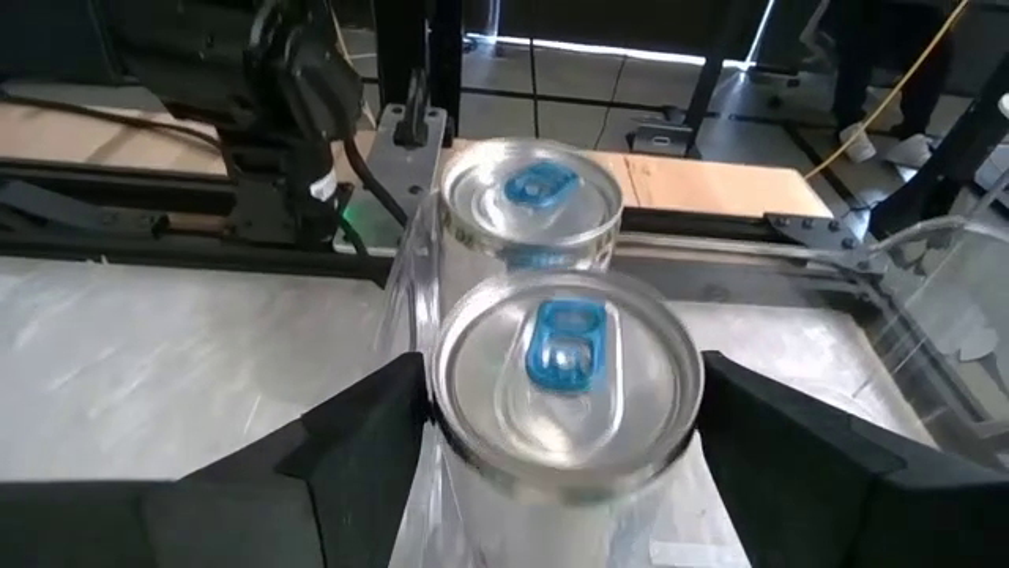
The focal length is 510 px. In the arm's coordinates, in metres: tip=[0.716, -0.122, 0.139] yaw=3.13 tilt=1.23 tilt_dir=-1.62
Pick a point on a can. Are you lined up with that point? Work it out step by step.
Can: pixel (563, 379)
Spot straight below the gripper: (563, 372)
Error right in the image ≈ -0.003 m
Error up in the image ≈ -0.011 m
Image right, in the arm's axes = (cos(yaw), sin(yaw)) = (cos(3.13), sin(3.13)) = (-1.000, 0.012)
Image up, in the arm's axes = (-sin(yaw), cos(yaw)) = (-0.012, -1.000)
Move = error right * image right + error up * image up = -0.003 * (-1.000, 0.012) + (-0.011) * (-0.012, -1.000) = (0.003, 0.011) m
New position = tip + move = (0.716, -0.122) + (0.003, 0.011) = (0.719, -0.111) m
Length of the move = sqrt(0.003^2 + 0.011^2) = 0.011 m
Lined up (within 0.02 m)? 0.011 < 0.02, so yes
